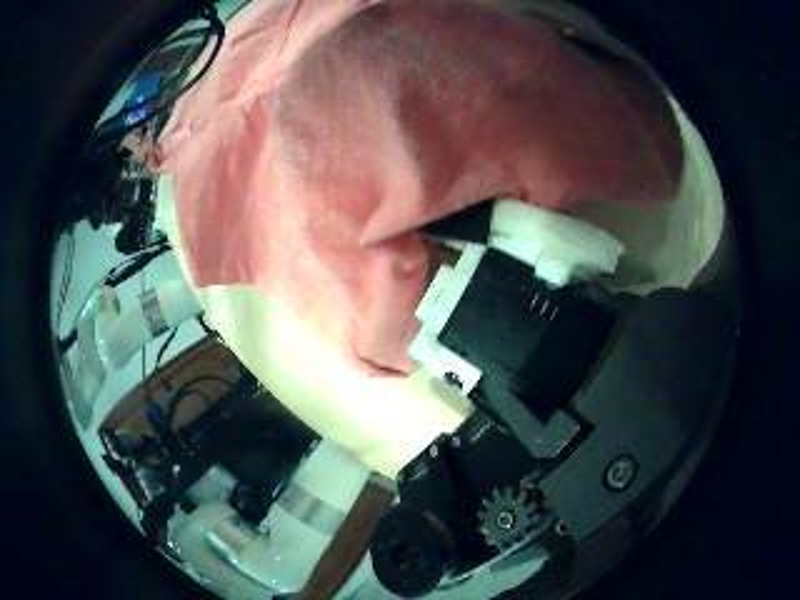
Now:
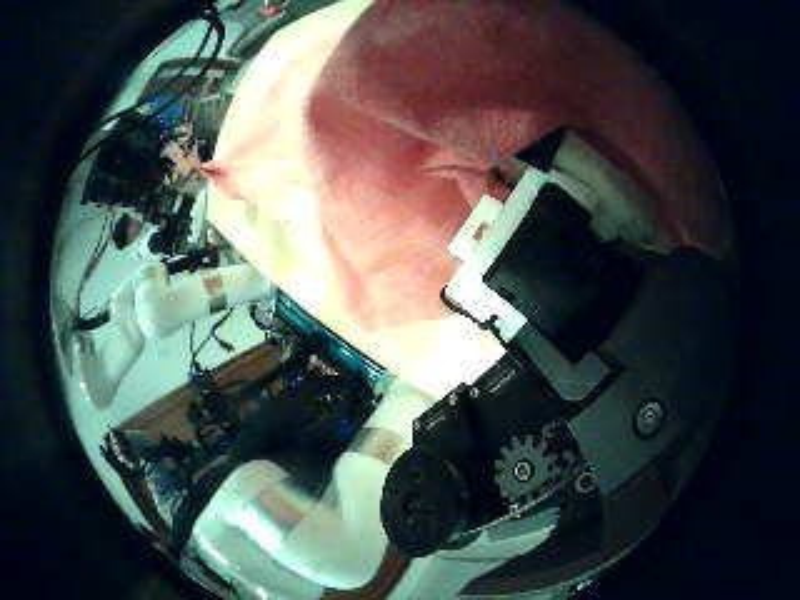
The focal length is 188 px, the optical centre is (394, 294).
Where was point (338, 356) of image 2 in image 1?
hidden
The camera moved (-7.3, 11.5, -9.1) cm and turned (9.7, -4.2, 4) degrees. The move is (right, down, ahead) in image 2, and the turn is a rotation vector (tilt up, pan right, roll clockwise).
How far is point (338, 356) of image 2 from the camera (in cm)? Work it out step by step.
Same point in image 1: hidden, so can't triangulate
Depth by eye ≈ 38.5 cm
